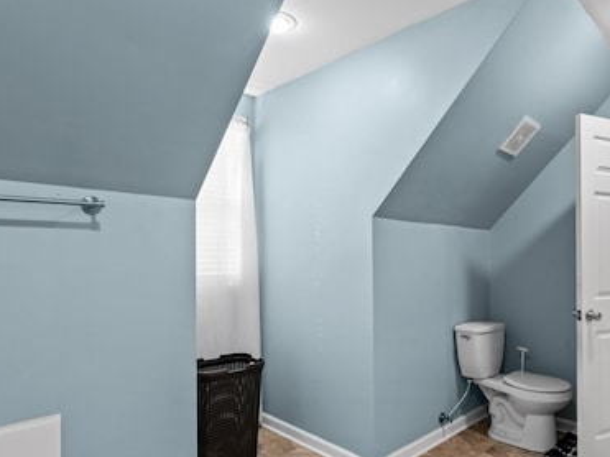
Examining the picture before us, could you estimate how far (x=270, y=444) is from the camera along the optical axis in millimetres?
2858

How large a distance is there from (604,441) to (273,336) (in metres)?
2.11

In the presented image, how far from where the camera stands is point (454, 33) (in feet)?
6.87

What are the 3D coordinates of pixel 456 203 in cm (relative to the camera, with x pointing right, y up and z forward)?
(98, 16, 275)

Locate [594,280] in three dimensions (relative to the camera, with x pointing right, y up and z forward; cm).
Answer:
(156, -28, 217)

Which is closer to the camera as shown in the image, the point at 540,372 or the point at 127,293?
the point at 127,293

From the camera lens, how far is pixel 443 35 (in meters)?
2.14

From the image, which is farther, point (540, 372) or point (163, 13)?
point (540, 372)

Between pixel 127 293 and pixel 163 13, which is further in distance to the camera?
pixel 127 293

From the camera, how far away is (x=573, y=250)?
2787mm

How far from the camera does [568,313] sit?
9.18 ft

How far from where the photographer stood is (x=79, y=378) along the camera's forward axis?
1.50 metres

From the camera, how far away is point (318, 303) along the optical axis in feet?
9.11

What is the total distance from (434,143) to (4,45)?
5.69ft

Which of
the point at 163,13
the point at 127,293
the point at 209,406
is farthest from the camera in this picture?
the point at 209,406

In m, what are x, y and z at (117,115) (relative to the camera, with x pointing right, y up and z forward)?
(-0.54, 0.33, 1.45)

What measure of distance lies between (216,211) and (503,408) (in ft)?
7.49

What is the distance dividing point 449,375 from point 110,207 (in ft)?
7.45

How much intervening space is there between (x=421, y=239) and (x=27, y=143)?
6.60ft

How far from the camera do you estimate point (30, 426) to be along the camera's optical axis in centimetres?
139

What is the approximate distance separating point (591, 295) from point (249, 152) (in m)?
2.35

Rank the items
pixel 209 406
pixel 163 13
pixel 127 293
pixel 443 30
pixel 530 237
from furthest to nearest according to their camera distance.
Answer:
pixel 530 237 > pixel 209 406 > pixel 443 30 > pixel 127 293 > pixel 163 13

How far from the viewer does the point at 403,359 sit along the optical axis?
2.54 meters
